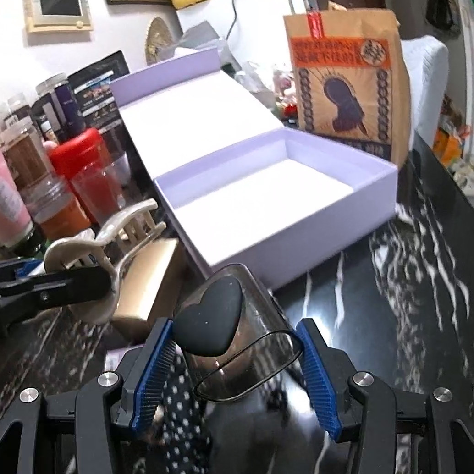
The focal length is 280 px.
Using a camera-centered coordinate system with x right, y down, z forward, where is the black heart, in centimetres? (-0.9, 2.6, 9.7)
